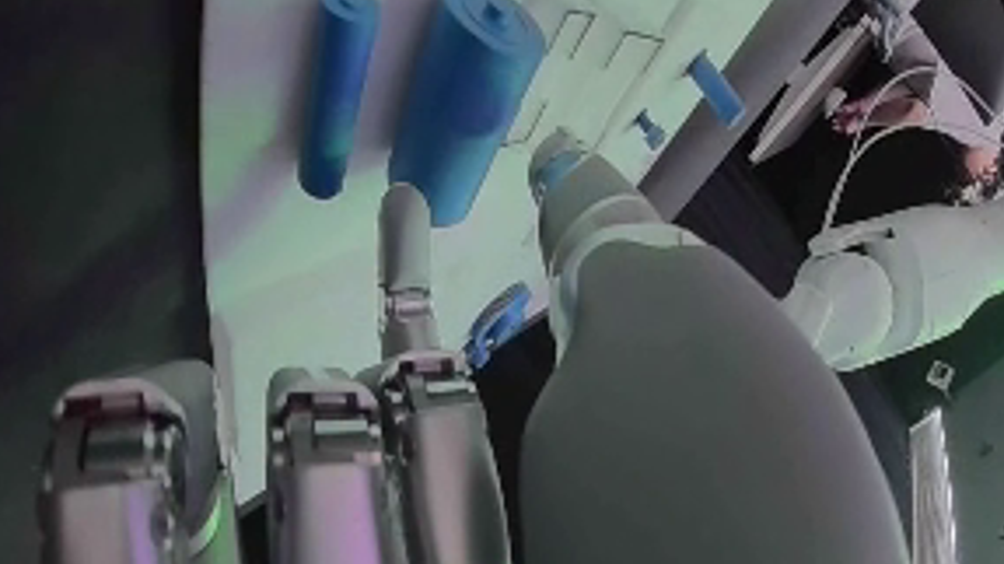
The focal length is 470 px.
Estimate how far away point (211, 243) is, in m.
0.126
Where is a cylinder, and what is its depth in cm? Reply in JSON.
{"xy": [484, 50], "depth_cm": 11.1}
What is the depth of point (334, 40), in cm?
9.6
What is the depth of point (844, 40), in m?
1.243
